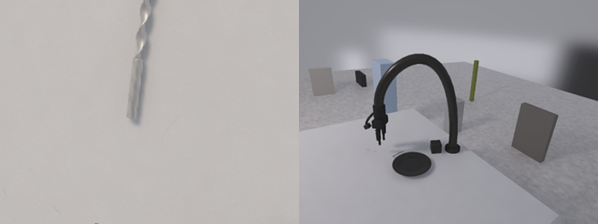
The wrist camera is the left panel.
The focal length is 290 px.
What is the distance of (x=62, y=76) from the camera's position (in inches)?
5.22

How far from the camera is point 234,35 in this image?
117mm

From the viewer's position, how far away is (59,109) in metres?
0.138

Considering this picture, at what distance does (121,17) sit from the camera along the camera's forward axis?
4.77 inches

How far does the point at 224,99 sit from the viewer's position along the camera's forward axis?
12.5cm

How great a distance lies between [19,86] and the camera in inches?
5.40

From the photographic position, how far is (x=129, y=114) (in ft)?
0.423

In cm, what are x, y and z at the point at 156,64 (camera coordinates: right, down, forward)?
(0.3, -2.0, 12.5)

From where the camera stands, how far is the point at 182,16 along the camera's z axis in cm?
11.8

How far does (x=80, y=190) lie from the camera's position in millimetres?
150
